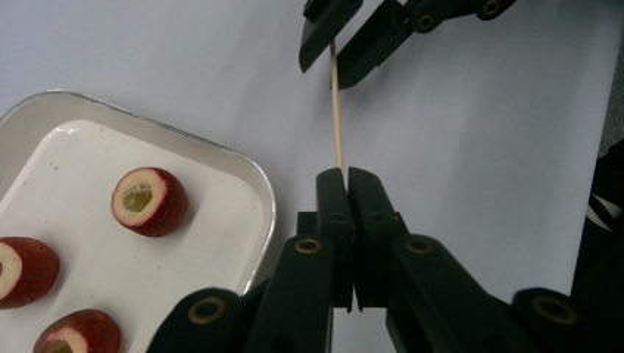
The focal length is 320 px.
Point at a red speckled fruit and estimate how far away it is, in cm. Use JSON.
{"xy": [28, 261], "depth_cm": 13.5}
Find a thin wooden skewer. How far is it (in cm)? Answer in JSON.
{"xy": [334, 91], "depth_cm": 14.0}
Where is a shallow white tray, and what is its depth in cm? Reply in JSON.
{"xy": [74, 141], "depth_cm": 17.0}
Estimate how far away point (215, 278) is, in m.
0.145
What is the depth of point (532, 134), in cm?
15.2
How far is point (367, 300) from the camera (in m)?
0.077
